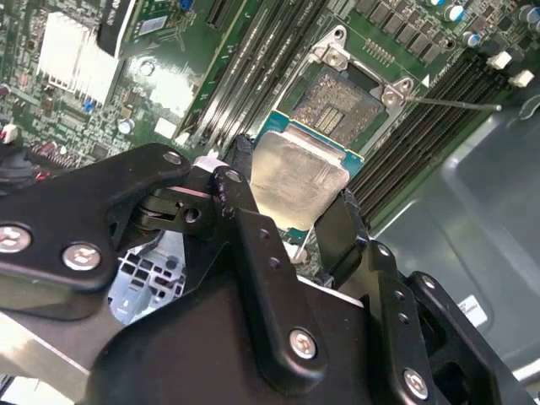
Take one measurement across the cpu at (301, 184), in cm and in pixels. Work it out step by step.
Actual size ≈ 4.0 cm
Edge pixels: (252, 157), (331, 201)
Size in the image = √((331 − 252)² + (201 − 157)²) = 90 px
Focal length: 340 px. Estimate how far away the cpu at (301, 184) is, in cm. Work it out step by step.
Depth = focal length × actual size / size in the image = 340 × 4.0 / 90 = 15.1 cm
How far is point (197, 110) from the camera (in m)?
0.21
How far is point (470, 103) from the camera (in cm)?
21.9
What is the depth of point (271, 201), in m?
0.15
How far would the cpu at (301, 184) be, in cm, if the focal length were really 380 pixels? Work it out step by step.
Depth = focal length × actual size / size in the image = 380 × 4.0 / 90 = 16.9 cm
